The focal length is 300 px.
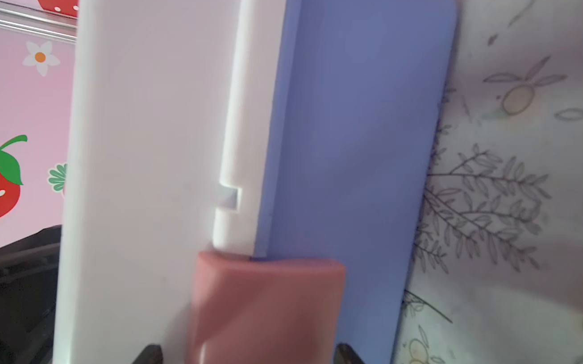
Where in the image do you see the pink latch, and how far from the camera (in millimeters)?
(260, 338), 88 millimeters

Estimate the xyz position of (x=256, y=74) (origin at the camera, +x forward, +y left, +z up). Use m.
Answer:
(0.084, 0.010, 0.028)

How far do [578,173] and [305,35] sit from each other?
0.077 m

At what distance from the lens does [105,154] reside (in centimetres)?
7.8

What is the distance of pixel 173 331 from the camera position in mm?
89

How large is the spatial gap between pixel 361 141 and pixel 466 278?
2.14 inches

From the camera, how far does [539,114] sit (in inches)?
3.74

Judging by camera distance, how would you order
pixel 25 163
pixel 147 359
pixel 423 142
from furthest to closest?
pixel 25 163
pixel 423 142
pixel 147 359

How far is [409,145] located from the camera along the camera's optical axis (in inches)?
4.66

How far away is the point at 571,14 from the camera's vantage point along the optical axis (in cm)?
9.2

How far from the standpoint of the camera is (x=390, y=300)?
125mm

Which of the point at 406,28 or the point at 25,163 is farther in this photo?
the point at 25,163

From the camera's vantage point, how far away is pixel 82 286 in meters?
0.081

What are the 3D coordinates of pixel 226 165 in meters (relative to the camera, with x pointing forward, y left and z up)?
(0.085, 0.019, 0.004)

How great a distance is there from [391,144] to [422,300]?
0.188 feet

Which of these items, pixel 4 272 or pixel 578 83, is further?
pixel 4 272

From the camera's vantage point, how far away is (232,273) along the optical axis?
83mm

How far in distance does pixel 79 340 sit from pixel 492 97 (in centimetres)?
14.9
